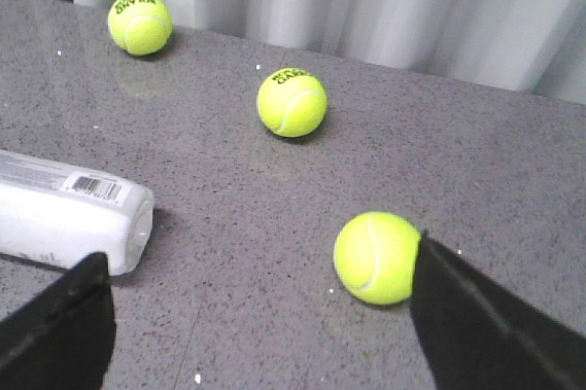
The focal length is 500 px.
jaw tip to the ball located at (376, 247) distance (centimeters): 24.9
